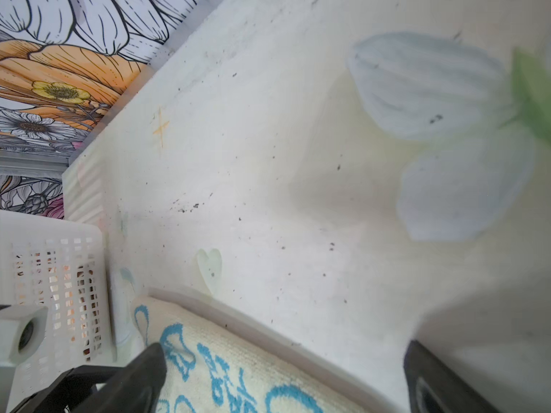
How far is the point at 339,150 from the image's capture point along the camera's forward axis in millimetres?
113

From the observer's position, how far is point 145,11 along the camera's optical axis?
0.760 feet

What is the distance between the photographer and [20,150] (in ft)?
1.812

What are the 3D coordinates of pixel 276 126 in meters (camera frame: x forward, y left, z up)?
(0.140, -0.001, 0.042)

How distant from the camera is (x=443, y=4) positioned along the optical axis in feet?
0.284

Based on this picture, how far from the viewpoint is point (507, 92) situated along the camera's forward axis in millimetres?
75

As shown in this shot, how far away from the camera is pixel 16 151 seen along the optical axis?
0.556 meters

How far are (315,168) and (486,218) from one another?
0.070 m

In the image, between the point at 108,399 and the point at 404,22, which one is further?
the point at 404,22

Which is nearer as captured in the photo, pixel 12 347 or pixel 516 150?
pixel 516 150

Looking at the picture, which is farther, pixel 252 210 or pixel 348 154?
pixel 252 210

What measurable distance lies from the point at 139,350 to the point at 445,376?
1.066ft

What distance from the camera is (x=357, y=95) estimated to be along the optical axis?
108mm

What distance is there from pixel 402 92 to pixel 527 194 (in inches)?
2.07

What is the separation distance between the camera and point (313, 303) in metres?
0.123

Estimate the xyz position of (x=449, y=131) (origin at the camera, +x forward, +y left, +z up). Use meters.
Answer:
(0.085, -0.062, 0.025)

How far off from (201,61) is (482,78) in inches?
6.98

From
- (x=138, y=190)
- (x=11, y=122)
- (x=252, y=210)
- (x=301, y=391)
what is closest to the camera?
(x=301, y=391)

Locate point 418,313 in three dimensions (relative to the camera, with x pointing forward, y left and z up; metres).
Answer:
(0.091, -0.056, -0.039)

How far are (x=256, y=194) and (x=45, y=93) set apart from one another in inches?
15.07

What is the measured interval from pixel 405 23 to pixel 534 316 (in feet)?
0.343

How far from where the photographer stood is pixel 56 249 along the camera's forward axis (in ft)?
1.014

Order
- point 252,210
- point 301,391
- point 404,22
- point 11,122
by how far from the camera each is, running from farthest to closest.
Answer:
point 11,122 > point 252,210 > point 301,391 > point 404,22
